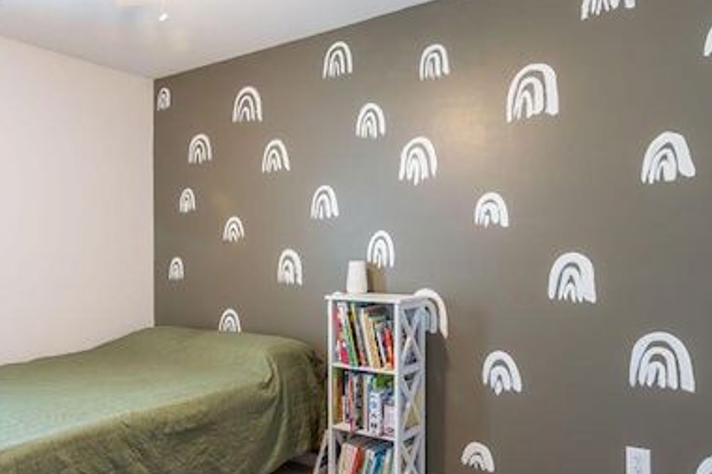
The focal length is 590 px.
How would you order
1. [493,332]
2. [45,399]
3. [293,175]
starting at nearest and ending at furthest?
1. [45,399]
2. [493,332]
3. [293,175]

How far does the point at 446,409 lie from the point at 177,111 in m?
2.48

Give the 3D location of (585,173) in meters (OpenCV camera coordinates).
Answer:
(0.90, -0.24, 2.48)

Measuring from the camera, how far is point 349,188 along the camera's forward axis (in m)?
3.08

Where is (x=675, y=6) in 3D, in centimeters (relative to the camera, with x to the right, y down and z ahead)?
(115, -82, 236)

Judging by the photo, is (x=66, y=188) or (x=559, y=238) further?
(x=66, y=188)

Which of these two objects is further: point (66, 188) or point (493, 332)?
point (66, 188)

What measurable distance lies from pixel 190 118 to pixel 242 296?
1191 millimetres

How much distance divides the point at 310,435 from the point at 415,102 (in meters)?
1.71

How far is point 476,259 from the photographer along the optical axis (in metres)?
2.70

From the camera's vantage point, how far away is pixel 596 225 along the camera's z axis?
2.44 meters

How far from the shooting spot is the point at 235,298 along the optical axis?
345 centimetres

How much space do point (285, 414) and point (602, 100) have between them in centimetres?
191

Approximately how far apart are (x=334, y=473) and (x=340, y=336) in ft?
2.19

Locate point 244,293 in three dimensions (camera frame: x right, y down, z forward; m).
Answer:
(-0.66, 0.33, 3.41)

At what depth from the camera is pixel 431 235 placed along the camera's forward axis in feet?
9.26

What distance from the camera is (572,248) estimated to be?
249 cm

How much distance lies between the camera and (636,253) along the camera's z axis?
236 centimetres

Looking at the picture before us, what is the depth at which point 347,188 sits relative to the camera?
3.08 m

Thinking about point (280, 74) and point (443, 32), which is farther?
point (280, 74)

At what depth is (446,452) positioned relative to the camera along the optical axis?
272cm

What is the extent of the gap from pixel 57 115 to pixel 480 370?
2.70 metres

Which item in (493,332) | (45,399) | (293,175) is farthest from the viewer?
(293,175)
